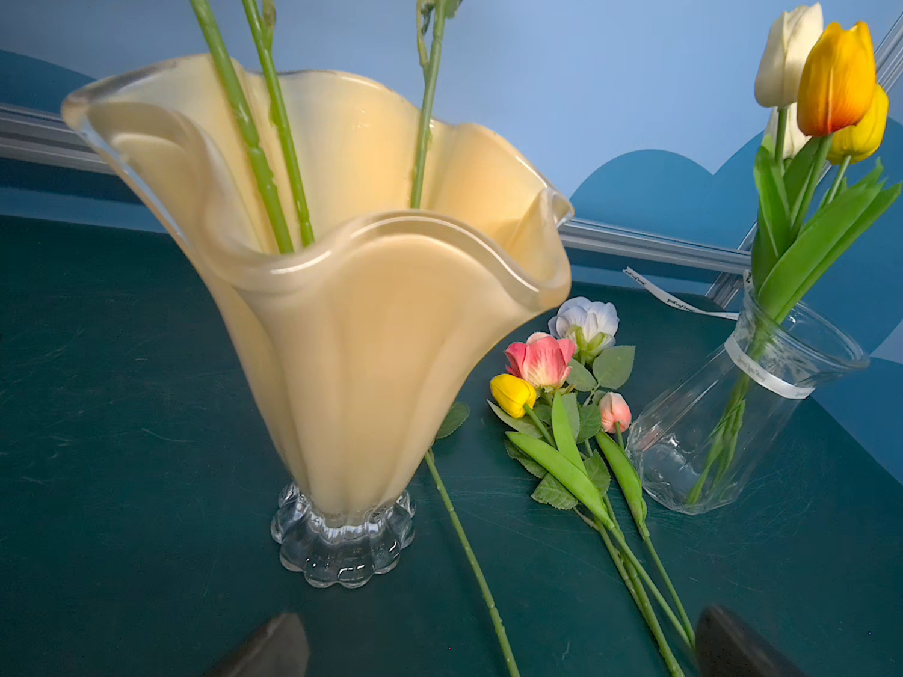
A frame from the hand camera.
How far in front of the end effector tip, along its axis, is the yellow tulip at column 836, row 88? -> ~18.4 cm
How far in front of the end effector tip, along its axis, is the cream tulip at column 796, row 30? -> ~23.2 cm
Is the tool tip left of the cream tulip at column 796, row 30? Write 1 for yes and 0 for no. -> 1
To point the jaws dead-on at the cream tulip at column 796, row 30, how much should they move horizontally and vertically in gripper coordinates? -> right by 17.0 cm, up by 15.2 cm
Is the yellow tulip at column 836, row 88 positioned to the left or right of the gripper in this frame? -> right
